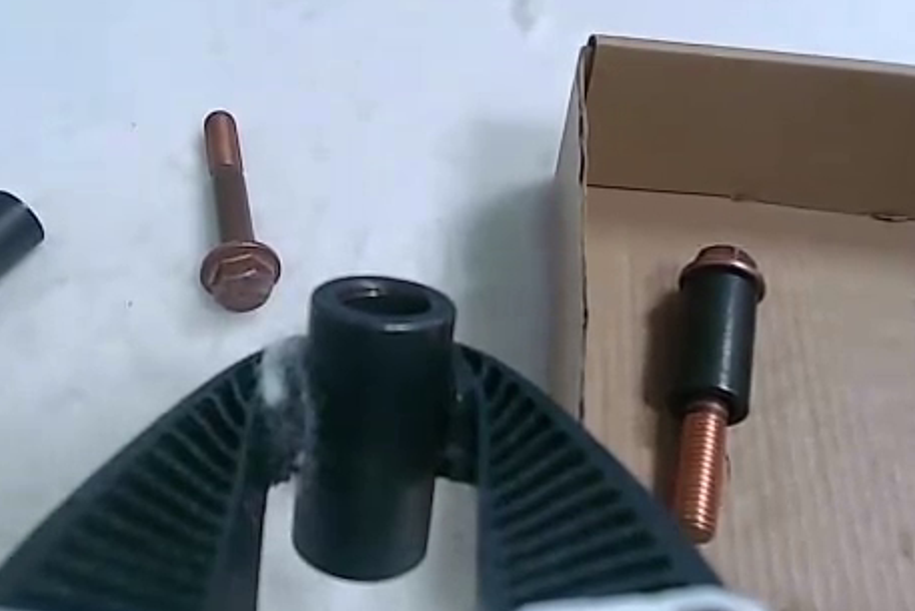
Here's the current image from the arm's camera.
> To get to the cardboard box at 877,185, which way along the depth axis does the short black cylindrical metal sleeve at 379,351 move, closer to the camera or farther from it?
farther
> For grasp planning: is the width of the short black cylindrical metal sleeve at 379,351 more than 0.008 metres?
yes
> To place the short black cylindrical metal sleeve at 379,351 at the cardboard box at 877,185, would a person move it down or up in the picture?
up
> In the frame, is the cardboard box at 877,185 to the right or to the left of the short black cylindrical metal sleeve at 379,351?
right
